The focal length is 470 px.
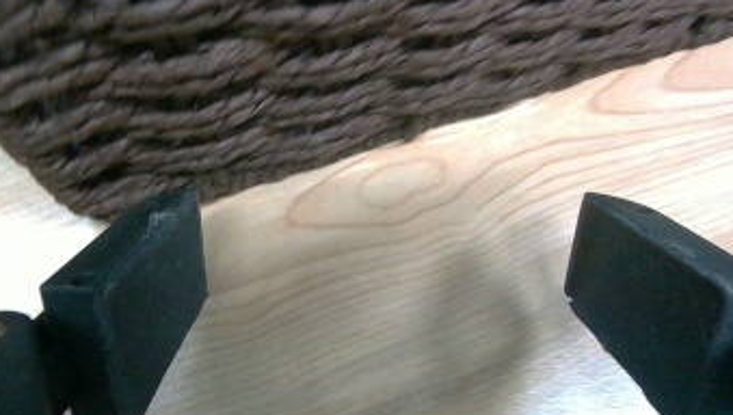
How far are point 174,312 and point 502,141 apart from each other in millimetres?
101

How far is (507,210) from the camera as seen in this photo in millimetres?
128

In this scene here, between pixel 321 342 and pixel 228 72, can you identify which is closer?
pixel 228 72

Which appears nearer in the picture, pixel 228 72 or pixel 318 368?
pixel 228 72

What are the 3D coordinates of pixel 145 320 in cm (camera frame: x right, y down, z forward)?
(-3.4, 1.7, 7.0)

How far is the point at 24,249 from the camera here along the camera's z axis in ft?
0.358

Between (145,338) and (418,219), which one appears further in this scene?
(418,219)

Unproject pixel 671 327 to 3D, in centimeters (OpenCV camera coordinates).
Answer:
(4.7, 1.9, 7.5)

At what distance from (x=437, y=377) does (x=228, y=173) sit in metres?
0.068

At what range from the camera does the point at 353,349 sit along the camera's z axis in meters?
0.108

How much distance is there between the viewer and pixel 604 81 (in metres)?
0.152

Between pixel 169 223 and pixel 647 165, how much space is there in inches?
5.13

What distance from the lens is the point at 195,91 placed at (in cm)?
8.5

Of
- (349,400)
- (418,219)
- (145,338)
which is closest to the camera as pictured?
(145,338)

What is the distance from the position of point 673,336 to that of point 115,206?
4.25 inches

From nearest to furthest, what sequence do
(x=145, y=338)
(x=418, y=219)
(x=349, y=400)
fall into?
(x=145, y=338) < (x=349, y=400) < (x=418, y=219)

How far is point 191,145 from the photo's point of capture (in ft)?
0.321

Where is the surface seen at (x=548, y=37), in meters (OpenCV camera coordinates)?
(0.045, -0.042, 0.117)

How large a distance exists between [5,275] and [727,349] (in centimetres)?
14.1

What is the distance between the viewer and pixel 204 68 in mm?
81

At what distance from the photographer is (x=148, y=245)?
0.071m

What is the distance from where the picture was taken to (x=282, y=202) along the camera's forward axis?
123 millimetres

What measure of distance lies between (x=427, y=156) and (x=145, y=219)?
0.262 ft
